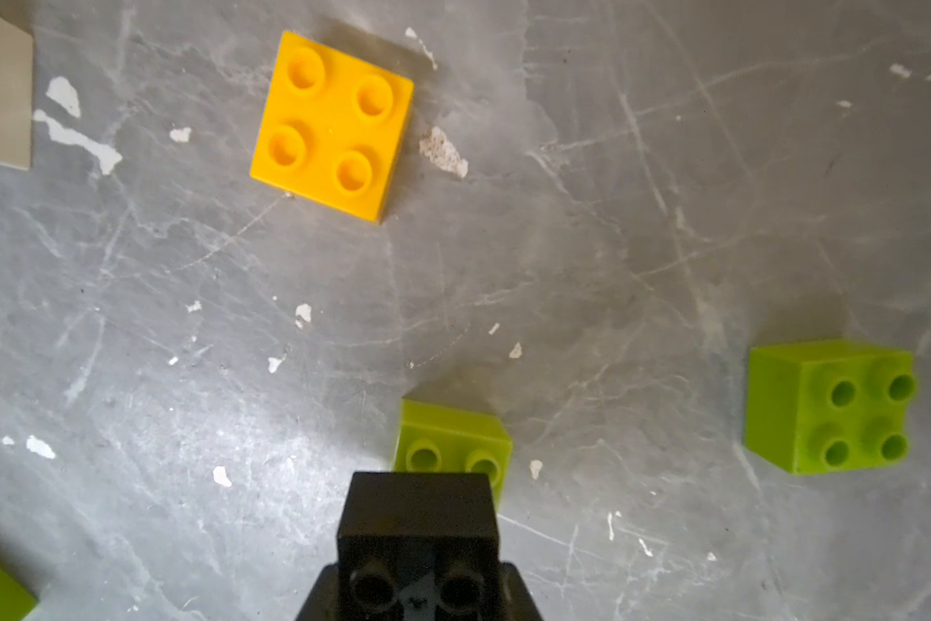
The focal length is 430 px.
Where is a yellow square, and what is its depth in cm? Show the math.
Pixel: (340, 104)
Edges: (265, 109), (398, 144)
Apparent size = sqrt((398 - 265)**2 + (144 - 109)**2) = 138 px
Physical size ~ 3.2 cm
Depth = focal length * physical size / apparent size = 430 * 3.2 / 138 = 10.0 cm
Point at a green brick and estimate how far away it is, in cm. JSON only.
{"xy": [832, 391], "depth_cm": 12.1}
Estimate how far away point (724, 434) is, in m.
0.143
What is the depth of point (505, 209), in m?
0.127
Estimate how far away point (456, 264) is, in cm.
12.9
